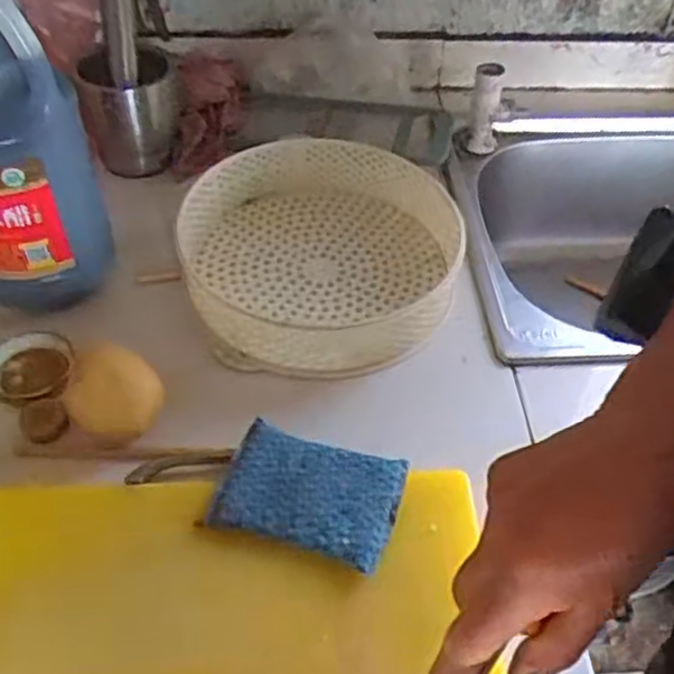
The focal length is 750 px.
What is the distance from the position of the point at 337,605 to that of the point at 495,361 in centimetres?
25.4

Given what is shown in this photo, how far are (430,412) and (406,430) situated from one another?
0.024 metres

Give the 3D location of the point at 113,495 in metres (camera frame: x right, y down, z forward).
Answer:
(-0.147, 0.104, 0.502)

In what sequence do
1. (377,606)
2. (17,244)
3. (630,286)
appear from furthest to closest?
(17,244), (377,606), (630,286)

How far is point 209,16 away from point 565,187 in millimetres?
476

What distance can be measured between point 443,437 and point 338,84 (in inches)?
18.33

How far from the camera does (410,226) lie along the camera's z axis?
72.5 cm

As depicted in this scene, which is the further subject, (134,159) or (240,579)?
(134,159)

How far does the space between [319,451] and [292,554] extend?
77 mm

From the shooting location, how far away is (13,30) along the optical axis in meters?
0.503

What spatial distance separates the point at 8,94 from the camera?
518mm

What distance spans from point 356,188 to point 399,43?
0.262 metres

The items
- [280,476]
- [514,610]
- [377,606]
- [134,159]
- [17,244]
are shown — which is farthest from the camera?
[134,159]

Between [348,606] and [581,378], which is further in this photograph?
[581,378]

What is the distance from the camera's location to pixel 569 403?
2.003ft

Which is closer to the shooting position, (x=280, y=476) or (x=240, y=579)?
(x=240, y=579)

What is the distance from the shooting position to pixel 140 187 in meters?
0.791

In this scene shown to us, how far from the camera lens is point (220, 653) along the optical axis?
0.432 meters

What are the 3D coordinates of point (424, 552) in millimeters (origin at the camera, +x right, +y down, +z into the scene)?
(55, 135, 472)

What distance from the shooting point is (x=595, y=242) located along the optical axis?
972mm

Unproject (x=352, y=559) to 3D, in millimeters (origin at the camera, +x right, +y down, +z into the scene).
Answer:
(10, 138, 468)

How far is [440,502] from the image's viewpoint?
49.7 cm

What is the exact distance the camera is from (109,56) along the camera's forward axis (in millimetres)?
760
